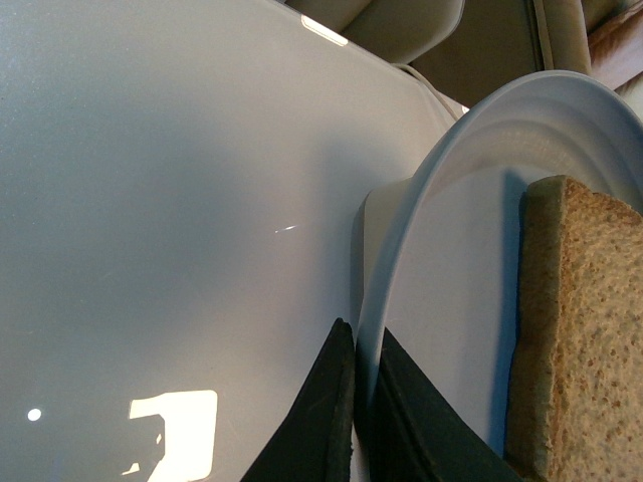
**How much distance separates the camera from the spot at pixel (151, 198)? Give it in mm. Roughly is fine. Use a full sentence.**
The range from the camera to the spot at pixel (151, 198) is 355 mm.

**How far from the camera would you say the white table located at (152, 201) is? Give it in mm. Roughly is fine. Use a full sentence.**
The depth of the white table located at (152, 201) is 355 mm.

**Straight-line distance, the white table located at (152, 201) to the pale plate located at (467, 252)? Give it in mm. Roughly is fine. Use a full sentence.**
The actual distance between the white table located at (152, 201) and the pale plate located at (467, 252) is close to 302 mm.

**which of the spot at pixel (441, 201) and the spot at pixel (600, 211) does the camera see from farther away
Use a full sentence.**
Of the spot at pixel (441, 201) and the spot at pixel (600, 211), the more remote from the camera is the spot at pixel (600, 211).

